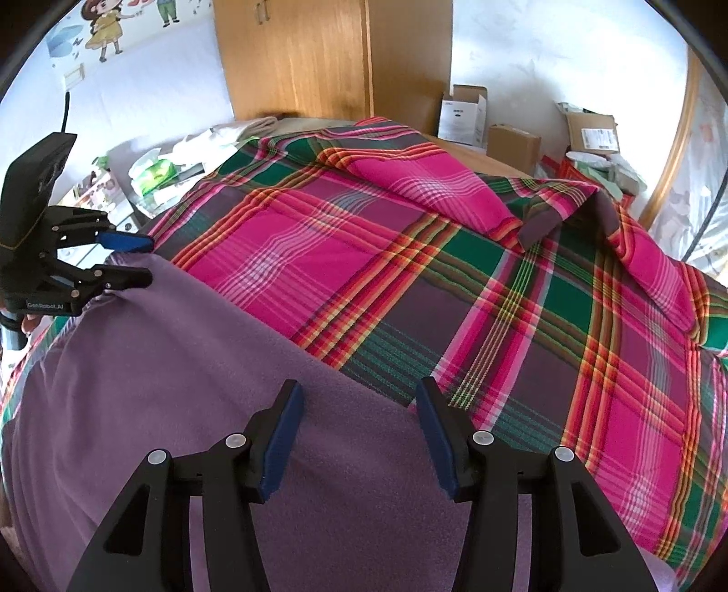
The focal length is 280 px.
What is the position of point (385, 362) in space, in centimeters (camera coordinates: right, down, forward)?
(1.1, 2.4, 13.4)

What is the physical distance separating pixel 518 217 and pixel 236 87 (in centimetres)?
130.7

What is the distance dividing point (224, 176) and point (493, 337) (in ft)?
0.99

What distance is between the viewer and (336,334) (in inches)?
5.65

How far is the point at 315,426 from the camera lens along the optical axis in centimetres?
11.2

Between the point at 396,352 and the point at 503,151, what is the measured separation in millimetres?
943

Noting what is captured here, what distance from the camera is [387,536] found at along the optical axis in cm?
8.3

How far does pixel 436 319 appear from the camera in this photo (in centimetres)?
14.6

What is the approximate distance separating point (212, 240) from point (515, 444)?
24.3 centimetres

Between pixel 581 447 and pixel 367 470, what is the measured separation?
0.11 meters

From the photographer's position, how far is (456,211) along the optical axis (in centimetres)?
19.5

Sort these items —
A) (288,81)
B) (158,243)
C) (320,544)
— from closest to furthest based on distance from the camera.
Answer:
(320,544) < (158,243) < (288,81)

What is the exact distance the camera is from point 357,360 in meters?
0.14

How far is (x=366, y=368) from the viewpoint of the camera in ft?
0.43

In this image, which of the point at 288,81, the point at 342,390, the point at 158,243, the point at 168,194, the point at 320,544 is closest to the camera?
the point at 320,544

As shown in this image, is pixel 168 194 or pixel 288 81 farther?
pixel 288 81

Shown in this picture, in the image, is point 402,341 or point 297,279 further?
point 297,279

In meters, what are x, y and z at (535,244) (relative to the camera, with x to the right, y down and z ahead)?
(0.131, -0.052, 0.180)

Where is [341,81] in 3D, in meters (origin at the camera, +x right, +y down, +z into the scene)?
(-0.062, -0.672, 0.608)

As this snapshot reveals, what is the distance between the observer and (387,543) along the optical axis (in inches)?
3.21

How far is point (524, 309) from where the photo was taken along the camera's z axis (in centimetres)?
14.7

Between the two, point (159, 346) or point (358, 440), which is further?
point (159, 346)

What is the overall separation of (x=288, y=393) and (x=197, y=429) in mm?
54
